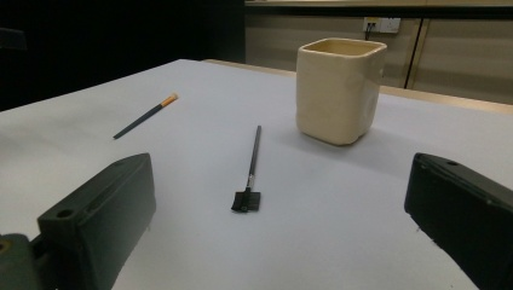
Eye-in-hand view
### Could you tell me the width of the cup?
approx. 9.5 cm

### The cup length?
approx. 13.5 cm

